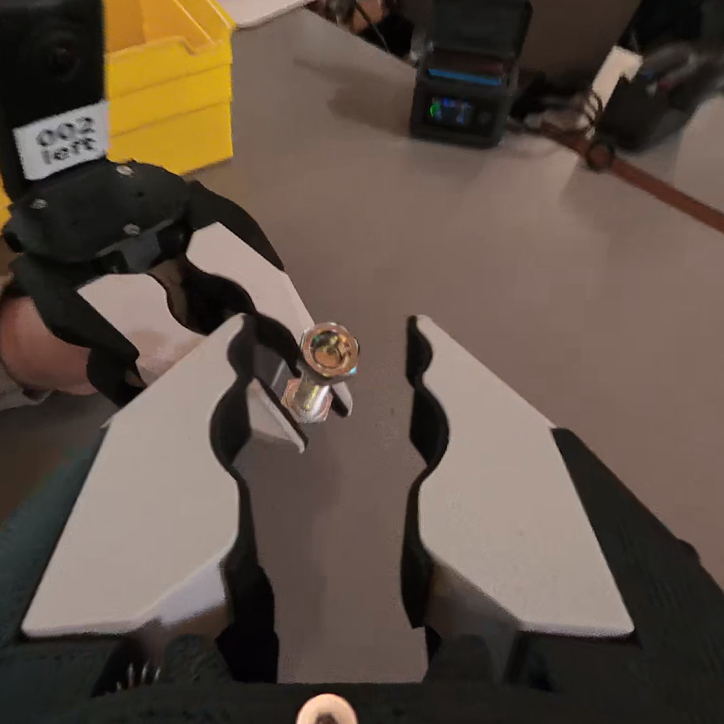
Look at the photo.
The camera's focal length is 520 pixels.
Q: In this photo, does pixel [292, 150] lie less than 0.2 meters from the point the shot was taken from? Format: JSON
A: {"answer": false}
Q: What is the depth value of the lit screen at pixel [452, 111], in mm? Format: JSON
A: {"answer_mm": 418}
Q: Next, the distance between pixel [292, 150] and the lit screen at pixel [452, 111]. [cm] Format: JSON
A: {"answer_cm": 13.1}
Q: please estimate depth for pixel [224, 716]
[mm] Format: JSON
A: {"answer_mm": 50}
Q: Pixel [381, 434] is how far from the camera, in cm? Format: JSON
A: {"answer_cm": 29.7}
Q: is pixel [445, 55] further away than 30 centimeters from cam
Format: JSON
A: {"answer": true}
